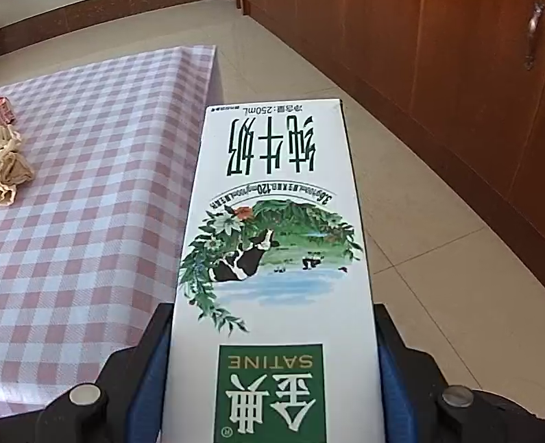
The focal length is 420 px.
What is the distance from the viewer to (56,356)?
229 mm

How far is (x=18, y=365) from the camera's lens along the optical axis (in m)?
0.223

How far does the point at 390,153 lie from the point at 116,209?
0.944m

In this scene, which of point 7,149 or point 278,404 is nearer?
point 278,404

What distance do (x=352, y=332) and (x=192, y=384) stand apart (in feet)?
0.132

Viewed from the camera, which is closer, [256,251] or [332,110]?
[256,251]

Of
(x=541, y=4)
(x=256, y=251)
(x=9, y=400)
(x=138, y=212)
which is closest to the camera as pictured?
(x=256, y=251)

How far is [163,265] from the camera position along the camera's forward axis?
303 mm

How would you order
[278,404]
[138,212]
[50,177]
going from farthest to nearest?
[50,177], [138,212], [278,404]

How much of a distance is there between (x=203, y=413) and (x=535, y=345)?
0.810m

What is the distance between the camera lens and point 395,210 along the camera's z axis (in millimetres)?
969

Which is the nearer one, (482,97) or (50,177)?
(50,177)

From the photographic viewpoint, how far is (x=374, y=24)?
1074 mm

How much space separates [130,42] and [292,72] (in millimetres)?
1023

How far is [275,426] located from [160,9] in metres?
2.877

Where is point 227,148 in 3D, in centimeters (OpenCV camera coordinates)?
(-1.5, -2.5, 14.2)

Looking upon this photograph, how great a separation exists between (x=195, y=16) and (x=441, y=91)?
1.818 m

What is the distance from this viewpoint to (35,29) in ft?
7.336

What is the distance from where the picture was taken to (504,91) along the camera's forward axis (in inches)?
28.29

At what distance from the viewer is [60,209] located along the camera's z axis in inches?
13.11

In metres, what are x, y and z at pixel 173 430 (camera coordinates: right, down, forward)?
(-0.023, 0.049, 0.088)

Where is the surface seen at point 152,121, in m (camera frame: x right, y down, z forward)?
(-0.127, -0.106, 0.425)

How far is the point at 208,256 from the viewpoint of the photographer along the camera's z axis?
0.117 meters
